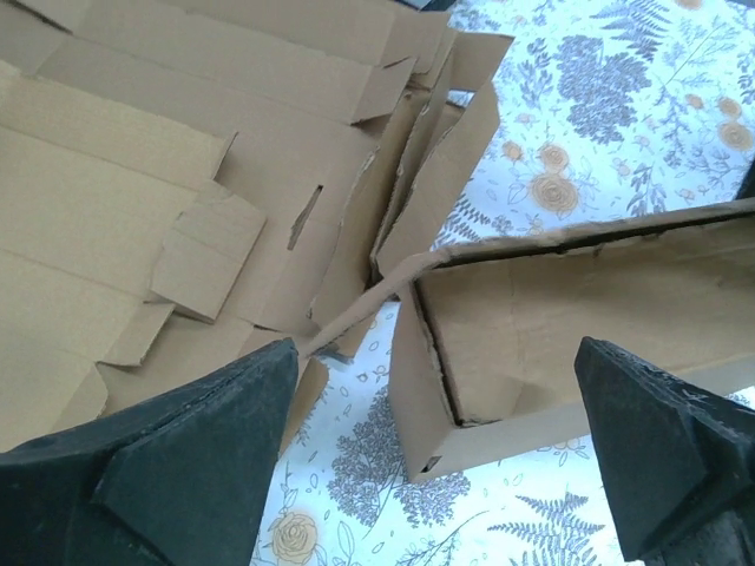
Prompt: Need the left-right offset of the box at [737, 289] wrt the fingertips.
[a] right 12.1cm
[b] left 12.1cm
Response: a

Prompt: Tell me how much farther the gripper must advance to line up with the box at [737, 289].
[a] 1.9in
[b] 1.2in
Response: a

